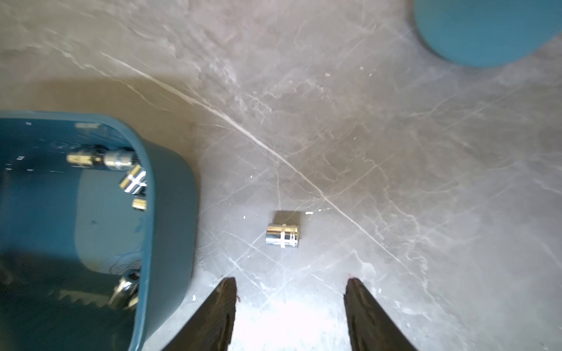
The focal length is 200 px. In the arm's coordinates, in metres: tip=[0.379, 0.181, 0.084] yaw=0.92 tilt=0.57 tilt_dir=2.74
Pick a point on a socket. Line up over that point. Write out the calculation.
Socket: pixel (282, 235)
Going straight down, the gripper lands at: (300, 247)
Error right in the image ≈ -0.014 m
Error up in the image ≈ 0.010 m
Image right, in the arm's axes = (cos(yaw), sin(yaw)) = (cos(0.92), sin(0.92)) = (0.606, 0.796)
Image up, in the arm's axes = (-sin(yaw), cos(yaw)) = (-0.796, 0.606)
Move = error right × image right + error up × image up = -0.014 × (0.606, 0.796) + 0.010 × (-0.796, 0.606) = (-0.016, -0.005) m
Goal = tip + move = (0.379, 0.181) + (-0.016, -0.005) = (0.363, 0.176) m
Length of the move = √((-0.016)² + (-0.005)²) = 0.017 m
Lined up already (within 0.02 m)? 0.017 < 0.02, so yes
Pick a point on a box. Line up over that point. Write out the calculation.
Box: pixel (171, 198)
Going straight down, the gripper lands at: (300, 247)
Error right in the image ≈ -0.086 m
Error up in the image ≈ 0.040 m
Image right, in the arm's axes = (cos(yaw), sin(yaw)) = (cos(0.92), sin(0.92)) = (0.606, 0.796)
Image up, in the arm's axes = (-sin(yaw), cos(yaw)) = (-0.796, 0.606)
Move = error right × image right + error up × image up = -0.086 × (0.606, 0.796) + 0.040 × (-0.796, 0.606) = (-0.084, -0.044) m
Goal = tip + move = (0.379, 0.181) + (-0.084, -0.044) = (0.295, 0.137) m
Length of the move = √((-0.084)² + (-0.044)²) = 0.095 m
Lined up already (within 0.02 m)? 0.095 ≥ 0.02, so no
